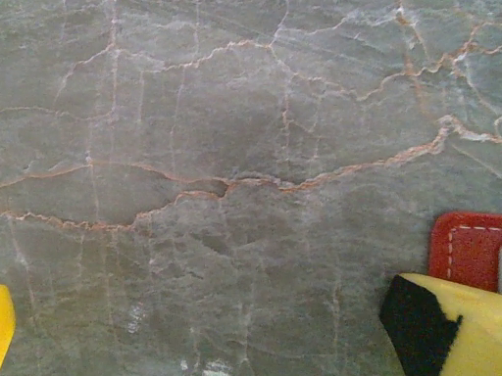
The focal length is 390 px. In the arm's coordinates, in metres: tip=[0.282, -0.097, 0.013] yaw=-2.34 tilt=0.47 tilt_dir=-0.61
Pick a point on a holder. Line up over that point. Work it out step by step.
Holder: at (473, 244)
Where the gripper would land: (202, 286)
Offset right in the image ~ 0.065 m
Offset up in the image ~ 0.012 m
Image right, in the arm's axes = (cos(yaw), sin(yaw)) = (cos(-2.34), sin(-2.34)) = (-0.696, -0.718)
Image up, in the arm's axes = (-sin(yaw), cos(yaw)) = (0.718, -0.696)
Move = offset right * image right + offset up * image up = 0.065 * (-0.696, -0.718) + 0.012 * (0.718, -0.696) = (-0.037, -0.055) m
Goal = tip + move = (0.282, -0.097) + (-0.037, -0.055) = (0.245, -0.152) m
Distance to move = sqrt((-0.037)**2 + (-0.055)**2) = 0.066 m
Lined up to begin with (within 0.02 m)? 0.066 >= 0.02, so no
